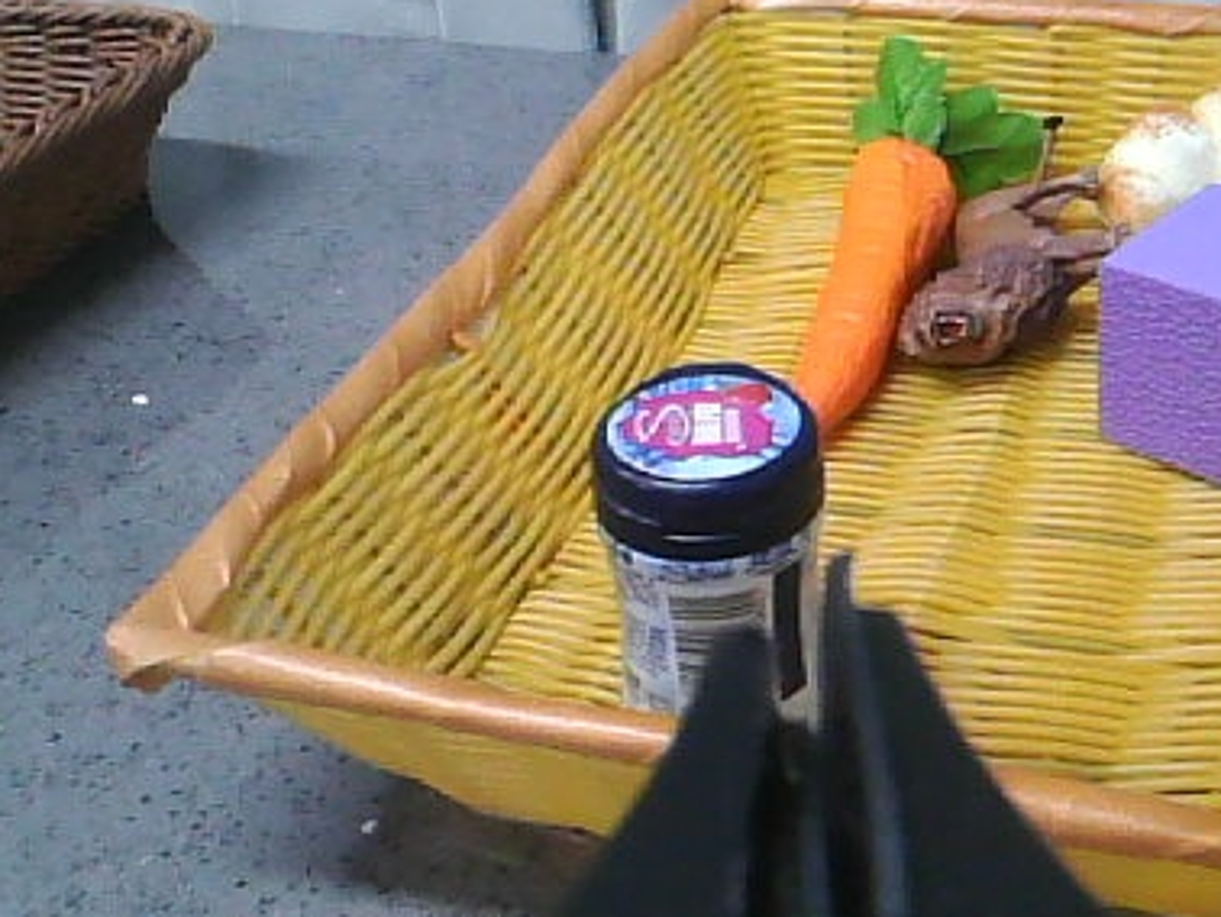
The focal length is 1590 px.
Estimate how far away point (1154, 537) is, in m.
0.423
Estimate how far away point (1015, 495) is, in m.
0.442
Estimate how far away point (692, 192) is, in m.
0.553
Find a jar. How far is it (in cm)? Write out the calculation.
Position in the image: (709, 476)
Opposite edges: (605, 537), (815, 537)
Apparent span = 815 − 605 = 210 px
Real span ≈ 4.3 cm
Depth = focal length × real span ÷ apparent span = 1590 × 4.3 ÷ 210 = 32.6 cm
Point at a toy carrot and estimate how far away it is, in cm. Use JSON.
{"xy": [938, 150], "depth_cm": 56.3}
